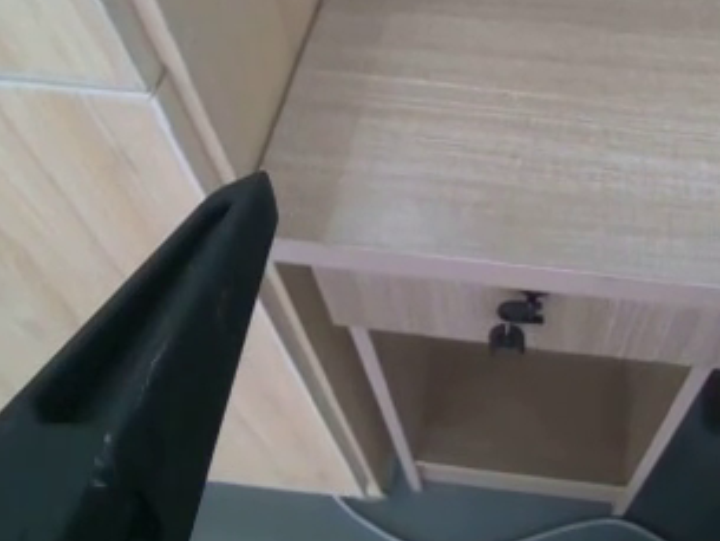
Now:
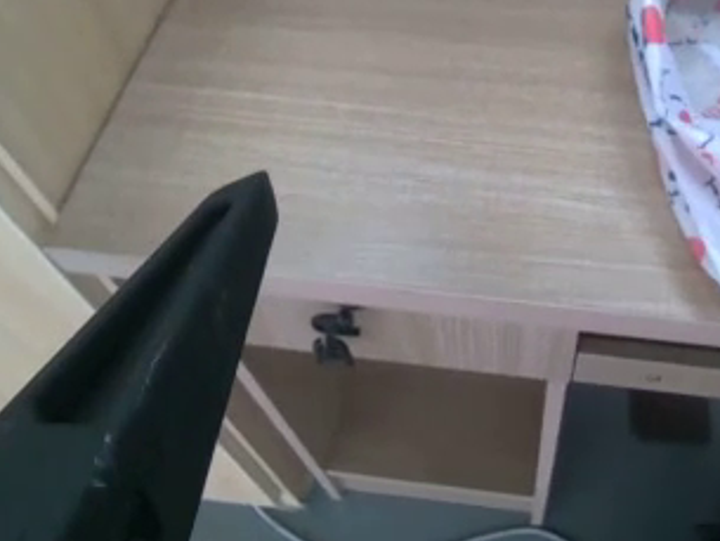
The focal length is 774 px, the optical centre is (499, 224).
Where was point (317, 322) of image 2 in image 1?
[502, 309]
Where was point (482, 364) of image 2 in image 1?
[641, 353]
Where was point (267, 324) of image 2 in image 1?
[433, 313]
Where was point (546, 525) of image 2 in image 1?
[628, 516]
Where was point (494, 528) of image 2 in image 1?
[576, 518]
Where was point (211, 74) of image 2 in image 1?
[379, 61]
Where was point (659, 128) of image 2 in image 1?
out of view
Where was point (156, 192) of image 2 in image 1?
[344, 179]
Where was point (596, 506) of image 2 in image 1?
[676, 497]
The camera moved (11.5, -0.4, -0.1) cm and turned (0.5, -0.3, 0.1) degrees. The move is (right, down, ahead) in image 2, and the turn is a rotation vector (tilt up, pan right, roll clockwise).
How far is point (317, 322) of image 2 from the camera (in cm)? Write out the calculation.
Match in image 1: (502, 309)
Lens distortion: small
Without the rotation = (502, 309) rotated by (-0.5, 0.3, -0.1) degrees = (506, 316)
Parallax in x = 506 - 317 = 189 px
Pixels from centre = 506 - 499 = 7 px
Depth = (focal length * move right - pixels from centre * move ahead) / parallax = (774 * 11.5 - 7 * (-0.1)) / 189 = (8901 - (-0.7)) / 189 = 8901.7 / 189 = 47.1 cm
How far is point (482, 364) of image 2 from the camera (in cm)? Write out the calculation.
Match in image 1: (641, 353)
Lens distortion: small
Without the rotation = (641, 353) rotated by (-0.5, 0.3, -0.1) degrees = (646, 360)
Parallax in x = 646 - 482 = 164 px
Pixels from centre = 646 - 499 = 147 px
Depth = (focal length * move right - pixels from centre * move ahead) / parallax = (774 * 11.5 - 147 * (-0.1)) / 164 = (8901 - (-14.7)) / 164 = 8915.7 / 164 = 54.4 cm
